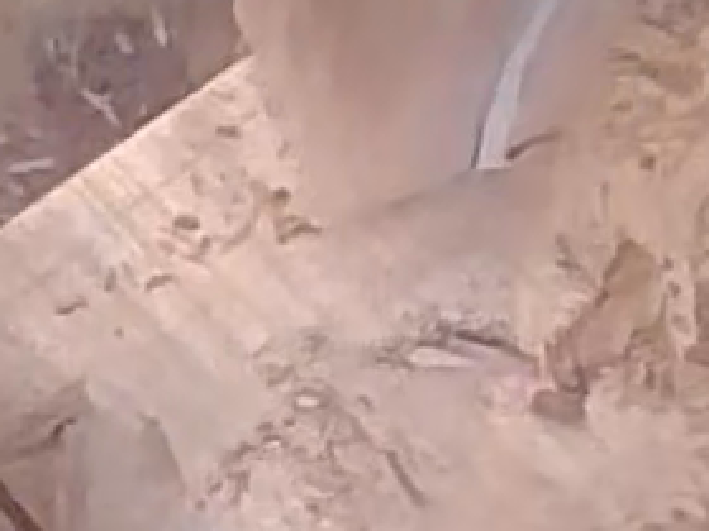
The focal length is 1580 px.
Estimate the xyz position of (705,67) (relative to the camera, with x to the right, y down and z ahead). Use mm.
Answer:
(137, -78, 644)

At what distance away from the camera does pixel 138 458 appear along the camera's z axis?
1.854 feet

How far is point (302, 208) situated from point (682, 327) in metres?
0.148

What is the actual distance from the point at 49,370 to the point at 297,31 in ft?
0.501

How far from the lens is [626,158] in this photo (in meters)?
0.632

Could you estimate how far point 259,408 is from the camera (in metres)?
0.576

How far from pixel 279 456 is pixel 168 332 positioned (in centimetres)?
6.3

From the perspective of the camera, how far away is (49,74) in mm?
1494

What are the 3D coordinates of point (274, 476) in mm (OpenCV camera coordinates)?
(-28, 76, 566)

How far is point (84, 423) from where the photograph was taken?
1.859 feet

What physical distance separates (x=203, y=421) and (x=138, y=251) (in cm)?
7.2

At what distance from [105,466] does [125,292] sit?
6.9 centimetres

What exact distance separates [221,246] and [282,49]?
0.255 feet

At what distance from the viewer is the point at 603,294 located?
23.91 inches

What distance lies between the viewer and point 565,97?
24.10 inches

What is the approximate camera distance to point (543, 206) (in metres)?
0.618

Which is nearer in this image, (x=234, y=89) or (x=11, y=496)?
(x=11, y=496)

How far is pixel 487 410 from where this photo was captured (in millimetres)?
584

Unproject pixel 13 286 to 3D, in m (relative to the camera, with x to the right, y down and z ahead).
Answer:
(-0.127, 0.008, 0.583)
